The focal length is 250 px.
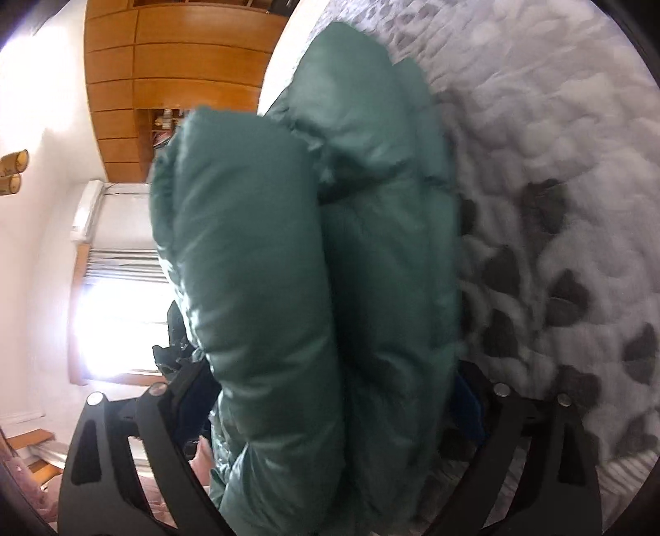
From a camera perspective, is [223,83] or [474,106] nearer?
[474,106]

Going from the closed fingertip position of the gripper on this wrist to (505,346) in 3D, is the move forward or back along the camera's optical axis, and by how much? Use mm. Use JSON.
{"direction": "back", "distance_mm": 48}

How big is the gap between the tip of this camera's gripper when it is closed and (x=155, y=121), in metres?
3.215

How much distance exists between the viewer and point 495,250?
90 mm

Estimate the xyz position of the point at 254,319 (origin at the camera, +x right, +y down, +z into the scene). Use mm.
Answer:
(-19, 12, 61)

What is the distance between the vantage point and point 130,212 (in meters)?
2.203

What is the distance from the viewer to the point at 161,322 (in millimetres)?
2104

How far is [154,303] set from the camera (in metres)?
2.102

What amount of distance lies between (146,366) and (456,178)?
9.223 feet

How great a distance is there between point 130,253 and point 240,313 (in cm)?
285.6

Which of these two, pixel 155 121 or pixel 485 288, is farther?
pixel 155 121

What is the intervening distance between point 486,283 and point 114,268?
2.940 m

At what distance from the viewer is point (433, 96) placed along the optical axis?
11.3 cm

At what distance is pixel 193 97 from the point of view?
5.119 ft

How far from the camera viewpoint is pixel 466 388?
74 millimetres

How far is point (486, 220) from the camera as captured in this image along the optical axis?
0.093 m

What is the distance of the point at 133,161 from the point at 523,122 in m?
3.212

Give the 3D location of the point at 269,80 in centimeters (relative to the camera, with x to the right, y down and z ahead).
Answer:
(-21.8, -67.4, 69.4)

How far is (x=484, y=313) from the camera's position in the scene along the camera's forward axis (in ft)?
0.306

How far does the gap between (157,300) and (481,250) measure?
9.018 feet

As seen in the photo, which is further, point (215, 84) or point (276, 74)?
point (215, 84)

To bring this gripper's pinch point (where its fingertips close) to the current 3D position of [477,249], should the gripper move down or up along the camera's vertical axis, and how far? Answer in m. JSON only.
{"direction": "up", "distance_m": 0.046}

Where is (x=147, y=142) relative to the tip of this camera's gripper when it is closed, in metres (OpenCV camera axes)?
(-2.124, -1.522, 1.951)

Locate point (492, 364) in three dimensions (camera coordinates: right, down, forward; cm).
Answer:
(6.8, 4.0, 8.6)

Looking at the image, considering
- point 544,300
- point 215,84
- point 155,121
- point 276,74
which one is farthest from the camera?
point 155,121

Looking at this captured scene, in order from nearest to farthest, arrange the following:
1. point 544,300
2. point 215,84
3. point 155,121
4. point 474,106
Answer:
point 544,300 → point 474,106 → point 215,84 → point 155,121
